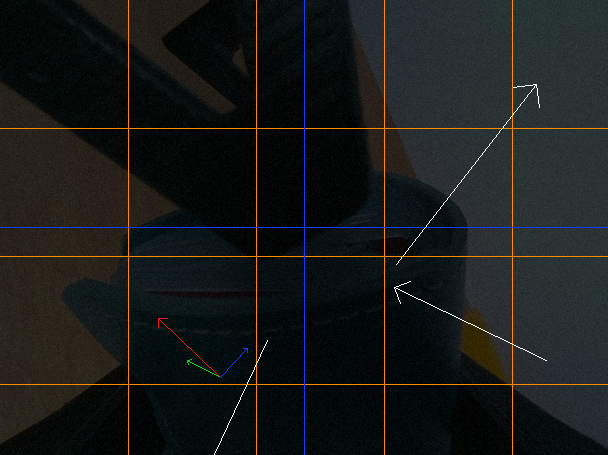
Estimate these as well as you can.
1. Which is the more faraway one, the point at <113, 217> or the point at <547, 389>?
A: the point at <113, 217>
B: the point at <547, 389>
B
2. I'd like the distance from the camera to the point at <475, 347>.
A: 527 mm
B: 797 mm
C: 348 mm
A
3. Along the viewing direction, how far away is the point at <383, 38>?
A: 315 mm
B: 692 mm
B
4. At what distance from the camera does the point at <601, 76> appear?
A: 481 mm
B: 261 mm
A
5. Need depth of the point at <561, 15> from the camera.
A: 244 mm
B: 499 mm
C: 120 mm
B
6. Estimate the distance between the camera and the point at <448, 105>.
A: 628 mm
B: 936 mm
A
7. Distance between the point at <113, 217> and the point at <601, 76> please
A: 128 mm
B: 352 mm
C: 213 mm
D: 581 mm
D
